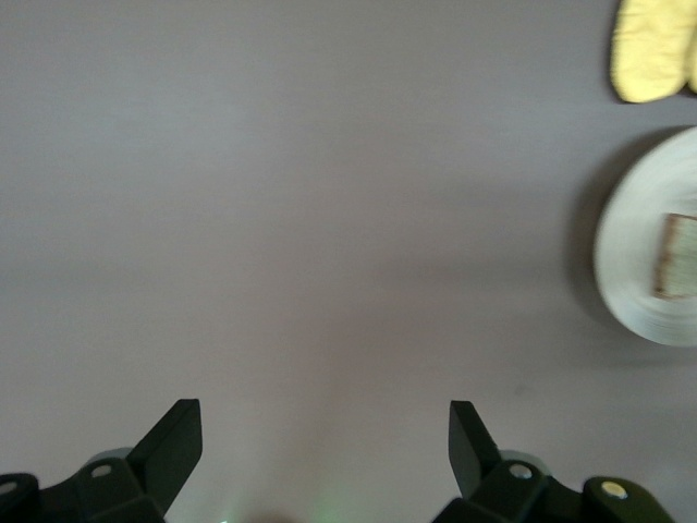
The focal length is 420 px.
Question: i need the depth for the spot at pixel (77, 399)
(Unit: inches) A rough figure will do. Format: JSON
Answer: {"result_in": 24}

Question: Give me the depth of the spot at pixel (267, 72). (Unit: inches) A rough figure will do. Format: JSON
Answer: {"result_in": 20}

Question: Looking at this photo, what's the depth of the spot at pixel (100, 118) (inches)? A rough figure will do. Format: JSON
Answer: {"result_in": 20}

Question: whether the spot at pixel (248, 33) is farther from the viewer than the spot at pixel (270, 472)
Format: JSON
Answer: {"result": false}

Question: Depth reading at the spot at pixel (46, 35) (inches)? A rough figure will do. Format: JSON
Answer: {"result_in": 19}

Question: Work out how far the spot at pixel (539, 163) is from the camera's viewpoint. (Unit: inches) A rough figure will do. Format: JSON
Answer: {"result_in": 22}

